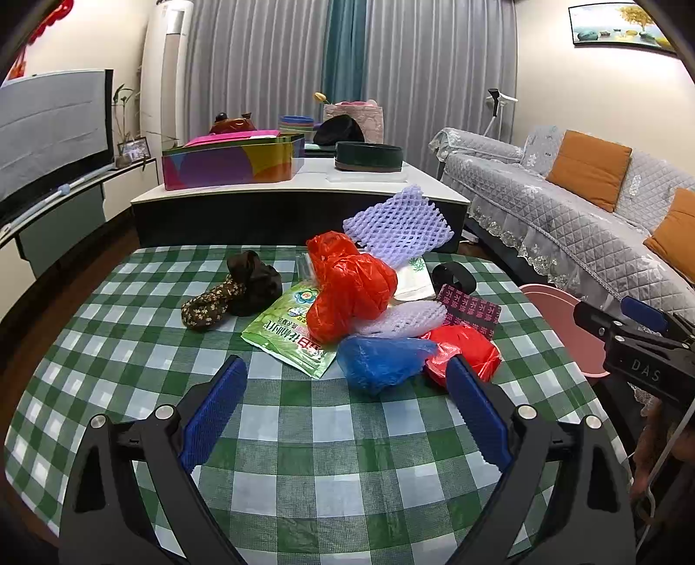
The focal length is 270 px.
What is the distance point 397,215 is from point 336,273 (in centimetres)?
17.7

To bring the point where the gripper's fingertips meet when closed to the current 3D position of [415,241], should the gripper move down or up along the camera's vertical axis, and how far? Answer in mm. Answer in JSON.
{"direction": "up", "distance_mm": 89}

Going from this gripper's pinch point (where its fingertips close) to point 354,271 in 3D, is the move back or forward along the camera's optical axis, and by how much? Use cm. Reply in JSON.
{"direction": "forward", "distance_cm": 8.8}

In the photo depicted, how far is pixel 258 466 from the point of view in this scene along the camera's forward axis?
15.0 cm

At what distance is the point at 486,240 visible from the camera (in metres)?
1.16

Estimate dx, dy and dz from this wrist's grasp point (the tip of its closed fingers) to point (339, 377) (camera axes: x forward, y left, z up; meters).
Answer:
(0.095, 0.007, -0.048)

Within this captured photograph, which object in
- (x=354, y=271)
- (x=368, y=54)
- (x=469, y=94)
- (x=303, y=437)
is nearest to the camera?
(x=303, y=437)

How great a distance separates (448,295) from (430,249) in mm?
79

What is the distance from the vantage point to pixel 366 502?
5.28 inches

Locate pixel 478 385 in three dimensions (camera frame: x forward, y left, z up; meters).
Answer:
(0.080, -0.045, -0.035)

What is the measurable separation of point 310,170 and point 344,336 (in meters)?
0.39

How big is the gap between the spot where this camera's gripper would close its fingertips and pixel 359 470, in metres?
0.10

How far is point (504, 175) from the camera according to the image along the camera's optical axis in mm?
973

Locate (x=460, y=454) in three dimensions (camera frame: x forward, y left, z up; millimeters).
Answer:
(163, -87, -133)

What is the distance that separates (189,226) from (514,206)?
3.600 feet

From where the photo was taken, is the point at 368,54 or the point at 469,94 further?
the point at 469,94

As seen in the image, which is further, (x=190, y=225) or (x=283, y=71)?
(x=283, y=71)

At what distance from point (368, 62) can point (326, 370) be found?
226.7cm

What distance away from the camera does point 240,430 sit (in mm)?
172

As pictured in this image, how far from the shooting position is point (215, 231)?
392 mm

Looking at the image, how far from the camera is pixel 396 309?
253 millimetres

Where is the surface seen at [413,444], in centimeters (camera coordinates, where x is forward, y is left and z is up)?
(17.3, -5.0, -12.3)

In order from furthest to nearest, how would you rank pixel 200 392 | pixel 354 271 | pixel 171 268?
pixel 171 268
pixel 354 271
pixel 200 392

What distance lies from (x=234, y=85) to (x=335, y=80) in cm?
81.8

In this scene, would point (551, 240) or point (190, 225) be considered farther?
point (551, 240)

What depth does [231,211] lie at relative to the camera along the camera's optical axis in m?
0.38

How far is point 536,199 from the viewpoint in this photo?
76.7cm
